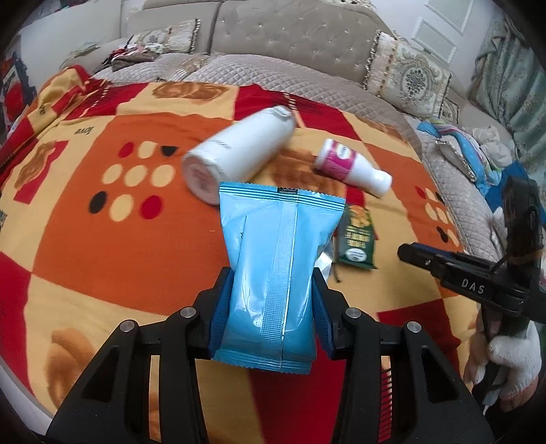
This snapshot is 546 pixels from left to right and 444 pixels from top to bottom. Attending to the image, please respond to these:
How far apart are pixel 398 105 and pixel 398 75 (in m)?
0.223

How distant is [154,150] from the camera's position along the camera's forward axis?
0.253 meters

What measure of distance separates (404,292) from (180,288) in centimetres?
24.2

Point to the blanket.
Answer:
(85, 266)

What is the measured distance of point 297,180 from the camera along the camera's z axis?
26.6cm

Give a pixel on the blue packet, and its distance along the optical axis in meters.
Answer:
[273, 273], 0.104 meters

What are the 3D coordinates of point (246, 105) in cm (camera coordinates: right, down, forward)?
(-4.7, -23.1, 36.5)

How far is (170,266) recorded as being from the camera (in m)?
0.175

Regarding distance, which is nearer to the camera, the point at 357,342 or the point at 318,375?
the point at 357,342

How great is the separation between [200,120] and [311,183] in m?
0.215

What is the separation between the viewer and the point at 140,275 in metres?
0.163

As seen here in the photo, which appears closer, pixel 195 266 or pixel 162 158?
pixel 195 266

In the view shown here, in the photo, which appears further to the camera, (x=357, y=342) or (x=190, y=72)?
(x=190, y=72)

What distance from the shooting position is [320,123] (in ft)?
1.253

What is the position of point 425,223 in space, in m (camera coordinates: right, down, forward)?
(0.256, 0.000, 0.279)

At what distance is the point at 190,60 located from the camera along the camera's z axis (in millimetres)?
955

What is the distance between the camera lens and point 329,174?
0.899 feet

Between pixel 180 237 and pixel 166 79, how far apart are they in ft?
3.278

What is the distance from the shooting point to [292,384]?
0.135 metres
